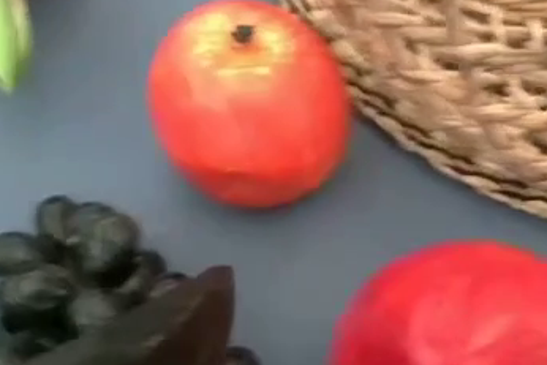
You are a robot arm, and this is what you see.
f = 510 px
Tell me the distance from the viewpoint to the red fruit @ 247,92. I need it in mm. A rough figure will do. 165 mm.
Quick check: width of the red fruit @ 247,92? I need it in mm. A rough figure will do. 67 mm.
